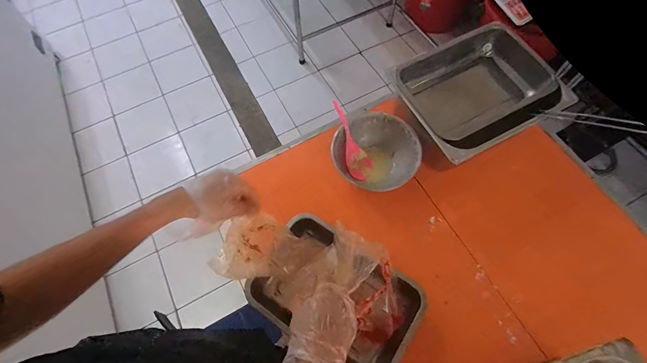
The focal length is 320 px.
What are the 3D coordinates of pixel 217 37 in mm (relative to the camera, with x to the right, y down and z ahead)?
(-722, -982, 2154)

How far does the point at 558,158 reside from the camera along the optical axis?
736 millimetres

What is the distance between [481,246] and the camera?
75.0cm

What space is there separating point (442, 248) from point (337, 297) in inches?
14.40

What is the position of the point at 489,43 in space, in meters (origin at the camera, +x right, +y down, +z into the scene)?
(0.400, -0.334, 0.762)

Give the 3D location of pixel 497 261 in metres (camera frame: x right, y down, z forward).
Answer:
(0.395, 0.182, 0.716)

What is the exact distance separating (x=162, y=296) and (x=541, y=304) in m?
1.45

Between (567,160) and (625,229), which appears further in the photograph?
(567,160)

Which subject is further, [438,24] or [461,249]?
[438,24]

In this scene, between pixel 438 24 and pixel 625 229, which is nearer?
pixel 625 229

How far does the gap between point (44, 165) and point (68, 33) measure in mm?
915

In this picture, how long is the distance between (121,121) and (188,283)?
111.9cm

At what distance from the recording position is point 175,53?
6.744ft

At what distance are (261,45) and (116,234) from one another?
1.92 meters

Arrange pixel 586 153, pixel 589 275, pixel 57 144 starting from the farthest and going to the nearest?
pixel 57 144, pixel 586 153, pixel 589 275

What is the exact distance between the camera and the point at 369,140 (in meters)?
0.77

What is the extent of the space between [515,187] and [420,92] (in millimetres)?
326

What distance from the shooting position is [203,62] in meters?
2.04

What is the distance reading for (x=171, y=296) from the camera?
1.43 metres

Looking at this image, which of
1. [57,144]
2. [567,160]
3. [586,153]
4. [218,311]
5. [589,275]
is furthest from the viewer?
[57,144]

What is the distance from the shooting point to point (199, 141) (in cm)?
181.0

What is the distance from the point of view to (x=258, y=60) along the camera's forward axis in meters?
2.02

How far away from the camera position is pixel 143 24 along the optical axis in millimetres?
2173
